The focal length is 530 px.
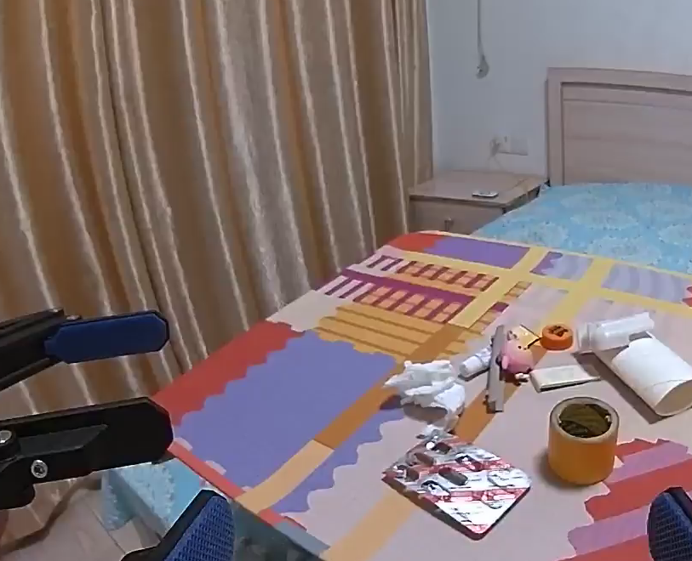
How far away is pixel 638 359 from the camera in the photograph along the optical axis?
0.360 metres

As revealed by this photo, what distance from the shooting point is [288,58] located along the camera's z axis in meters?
1.726

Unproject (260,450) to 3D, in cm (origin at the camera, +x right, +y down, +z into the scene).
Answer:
(-7.2, 13.3, 40.1)

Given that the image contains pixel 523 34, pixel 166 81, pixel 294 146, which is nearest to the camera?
pixel 166 81

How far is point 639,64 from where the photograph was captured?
168.6cm

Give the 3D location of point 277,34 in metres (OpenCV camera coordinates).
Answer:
(-0.266, -0.852, 1.668)

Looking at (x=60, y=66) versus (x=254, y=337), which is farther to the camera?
(x=60, y=66)

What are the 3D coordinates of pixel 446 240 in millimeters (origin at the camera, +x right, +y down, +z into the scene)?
(139, -57, 727)

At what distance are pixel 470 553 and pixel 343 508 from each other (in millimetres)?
94

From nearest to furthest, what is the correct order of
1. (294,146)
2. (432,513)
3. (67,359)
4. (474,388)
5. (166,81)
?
(67,359) → (432,513) → (474,388) → (166,81) → (294,146)

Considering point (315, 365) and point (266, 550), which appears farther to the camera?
point (266, 550)

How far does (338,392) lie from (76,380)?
1.200 metres

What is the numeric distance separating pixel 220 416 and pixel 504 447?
0.253 metres

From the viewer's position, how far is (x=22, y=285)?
1209 mm

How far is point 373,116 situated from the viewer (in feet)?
6.765

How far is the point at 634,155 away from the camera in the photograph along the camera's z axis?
1.833m

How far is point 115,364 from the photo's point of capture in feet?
4.707

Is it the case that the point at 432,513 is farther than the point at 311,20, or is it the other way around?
the point at 311,20

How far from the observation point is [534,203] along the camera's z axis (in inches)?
71.49

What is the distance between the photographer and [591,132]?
1.929 metres

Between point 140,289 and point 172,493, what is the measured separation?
2.587 feet

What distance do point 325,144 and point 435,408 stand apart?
164.1 centimetres

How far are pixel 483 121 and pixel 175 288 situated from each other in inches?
61.04
